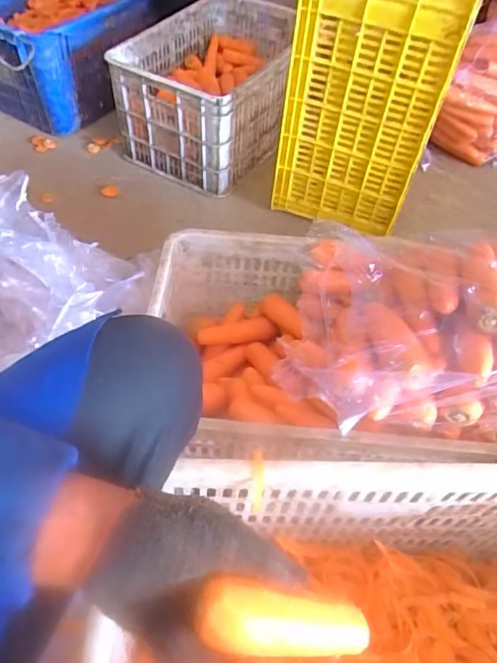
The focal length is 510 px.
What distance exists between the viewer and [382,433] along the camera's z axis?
0.607 m

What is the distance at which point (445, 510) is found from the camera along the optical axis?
0.618 m

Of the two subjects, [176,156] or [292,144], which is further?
[176,156]

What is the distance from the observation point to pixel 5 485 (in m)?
0.291

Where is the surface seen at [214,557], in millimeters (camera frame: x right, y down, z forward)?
(-19, 127, 284)

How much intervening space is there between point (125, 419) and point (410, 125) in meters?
0.897

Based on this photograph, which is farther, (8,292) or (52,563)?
(8,292)

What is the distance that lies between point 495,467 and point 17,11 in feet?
5.553

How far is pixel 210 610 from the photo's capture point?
0.278m

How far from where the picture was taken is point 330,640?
28.8 cm

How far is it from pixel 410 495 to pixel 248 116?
3.303ft

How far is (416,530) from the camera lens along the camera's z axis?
67.5 cm

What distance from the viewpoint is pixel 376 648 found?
0.607 metres

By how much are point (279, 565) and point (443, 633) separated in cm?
48.0

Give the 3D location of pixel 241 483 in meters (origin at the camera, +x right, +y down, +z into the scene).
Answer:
(-0.007, 0.158, 0.528)

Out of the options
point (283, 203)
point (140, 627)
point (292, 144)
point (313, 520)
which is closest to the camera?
point (140, 627)

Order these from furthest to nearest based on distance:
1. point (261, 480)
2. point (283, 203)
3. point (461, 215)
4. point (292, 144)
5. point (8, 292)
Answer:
point (461, 215), point (283, 203), point (292, 144), point (8, 292), point (261, 480)

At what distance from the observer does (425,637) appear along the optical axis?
2.076ft

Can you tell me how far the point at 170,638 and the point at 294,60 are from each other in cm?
100.6

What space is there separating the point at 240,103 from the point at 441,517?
0.991 meters

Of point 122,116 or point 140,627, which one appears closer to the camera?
point 140,627

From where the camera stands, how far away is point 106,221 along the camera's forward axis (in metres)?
1.368

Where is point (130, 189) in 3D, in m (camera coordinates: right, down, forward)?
(-0.310, -0.373, 1.337)
